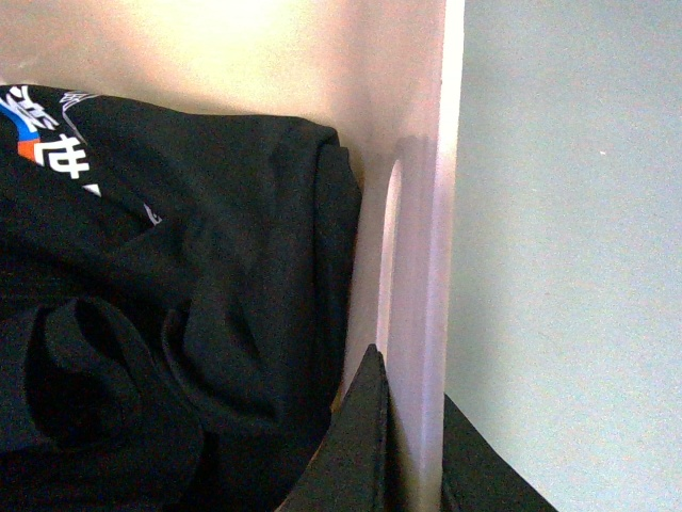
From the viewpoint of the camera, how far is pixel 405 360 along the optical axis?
79mm

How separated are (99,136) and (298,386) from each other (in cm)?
17.3

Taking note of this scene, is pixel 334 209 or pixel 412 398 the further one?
pixel 334 209

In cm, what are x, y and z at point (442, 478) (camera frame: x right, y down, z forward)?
(1.5, 3.3, 6.4)

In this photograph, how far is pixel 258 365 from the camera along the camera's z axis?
18.0cm

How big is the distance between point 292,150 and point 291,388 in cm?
11.0

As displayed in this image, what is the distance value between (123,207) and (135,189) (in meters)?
0.014

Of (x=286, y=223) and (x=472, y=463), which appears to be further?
(x=286, y=223)

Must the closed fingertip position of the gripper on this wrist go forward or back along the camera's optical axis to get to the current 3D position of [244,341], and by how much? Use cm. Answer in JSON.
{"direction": "forward", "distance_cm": 8.4}

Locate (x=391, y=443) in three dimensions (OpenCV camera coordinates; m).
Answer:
(0.010, 0.035, 0.081)

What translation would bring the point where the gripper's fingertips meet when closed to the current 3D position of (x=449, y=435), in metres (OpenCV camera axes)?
(0.010, 0.006, -0.031)

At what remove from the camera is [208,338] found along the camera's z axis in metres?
0.190

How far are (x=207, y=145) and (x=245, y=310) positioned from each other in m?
0.089

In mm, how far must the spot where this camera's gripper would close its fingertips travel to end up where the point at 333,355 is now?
87

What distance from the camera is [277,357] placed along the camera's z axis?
0.174 meters

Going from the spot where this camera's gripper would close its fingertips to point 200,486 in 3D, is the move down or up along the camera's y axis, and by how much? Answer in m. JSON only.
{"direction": "down", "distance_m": 0.087}

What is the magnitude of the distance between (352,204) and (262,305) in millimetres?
61

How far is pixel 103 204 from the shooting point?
0.238 metres

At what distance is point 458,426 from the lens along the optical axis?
71 mm

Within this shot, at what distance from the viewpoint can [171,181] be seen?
0.220 metres

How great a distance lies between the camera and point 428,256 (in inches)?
2.85

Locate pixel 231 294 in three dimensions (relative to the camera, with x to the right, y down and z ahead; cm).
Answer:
(-5.0, 1.5, 19.5)

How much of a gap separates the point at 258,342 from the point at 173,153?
10.8 cm

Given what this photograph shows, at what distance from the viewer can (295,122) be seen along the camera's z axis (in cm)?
21.4
